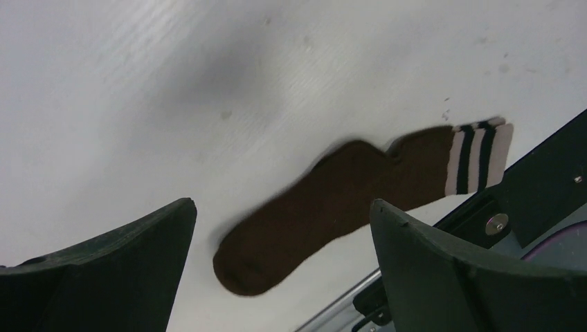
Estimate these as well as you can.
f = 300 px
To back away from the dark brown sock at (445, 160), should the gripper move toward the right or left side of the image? Left
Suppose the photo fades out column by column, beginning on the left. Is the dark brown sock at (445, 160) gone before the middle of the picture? No
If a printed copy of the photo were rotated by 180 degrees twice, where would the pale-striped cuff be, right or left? Right
